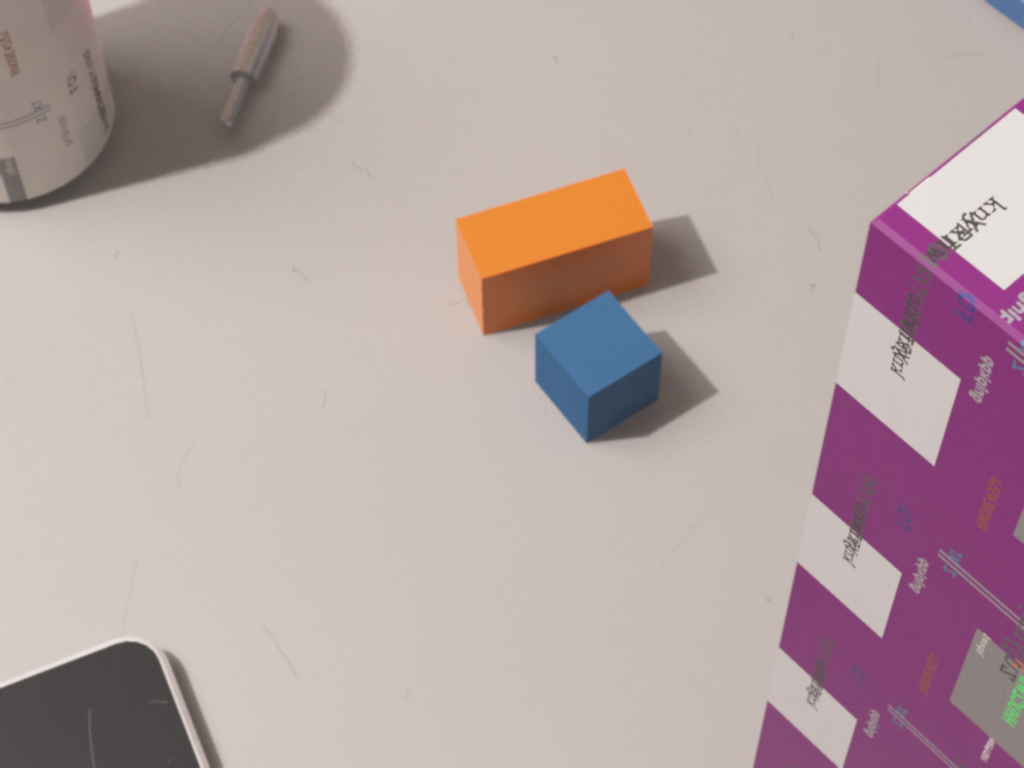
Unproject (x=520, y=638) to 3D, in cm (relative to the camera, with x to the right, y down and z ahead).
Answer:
(0.2, 6.6, 58.0)

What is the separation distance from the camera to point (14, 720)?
1.840 feet

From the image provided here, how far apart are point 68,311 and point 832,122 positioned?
23.0cm

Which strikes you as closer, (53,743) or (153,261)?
(53,743)

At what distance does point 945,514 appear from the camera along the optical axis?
0.340 m

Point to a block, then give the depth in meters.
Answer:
[597, 366], 0.595 meters

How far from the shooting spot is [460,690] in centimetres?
57.3

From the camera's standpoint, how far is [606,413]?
0.604 meters

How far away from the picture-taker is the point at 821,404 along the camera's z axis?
2.023ft

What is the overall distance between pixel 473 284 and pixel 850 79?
5.56 inches

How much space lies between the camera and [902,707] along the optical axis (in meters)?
0.395

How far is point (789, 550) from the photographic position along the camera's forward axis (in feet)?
1.946

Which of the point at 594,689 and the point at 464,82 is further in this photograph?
the point at 464,82

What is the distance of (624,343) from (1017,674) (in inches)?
10.10

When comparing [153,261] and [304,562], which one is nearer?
[304,562]

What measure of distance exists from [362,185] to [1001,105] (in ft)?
0.628

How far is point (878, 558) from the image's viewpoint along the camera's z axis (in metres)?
0.367

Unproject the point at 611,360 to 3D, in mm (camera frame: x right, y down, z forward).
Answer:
(26, -6, 596)
